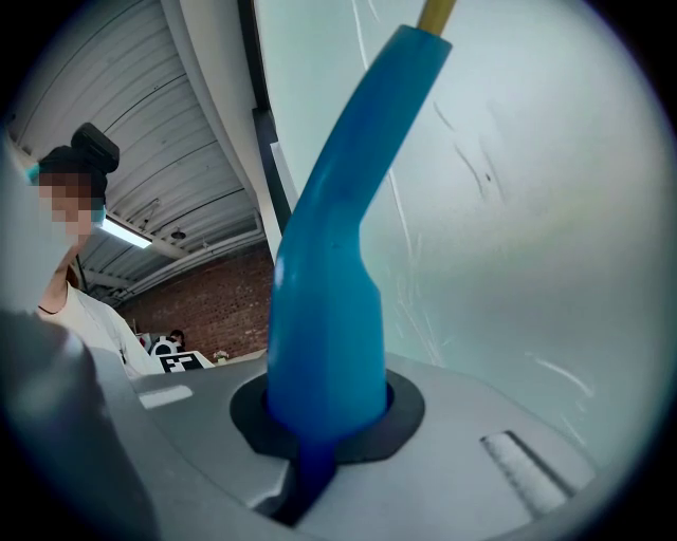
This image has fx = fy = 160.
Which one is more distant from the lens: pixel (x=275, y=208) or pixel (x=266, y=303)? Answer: Pixel (x=266, y=303).
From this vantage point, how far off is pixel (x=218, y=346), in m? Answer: 2.13 meters.
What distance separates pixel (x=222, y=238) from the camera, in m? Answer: 2.40 meters.
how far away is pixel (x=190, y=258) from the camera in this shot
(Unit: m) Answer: 2.04 meters.
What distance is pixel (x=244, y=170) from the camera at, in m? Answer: 1.30 meters.
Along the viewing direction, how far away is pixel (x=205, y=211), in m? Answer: 1.83 meters.
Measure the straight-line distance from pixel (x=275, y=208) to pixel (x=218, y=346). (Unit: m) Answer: 2.77 meters.
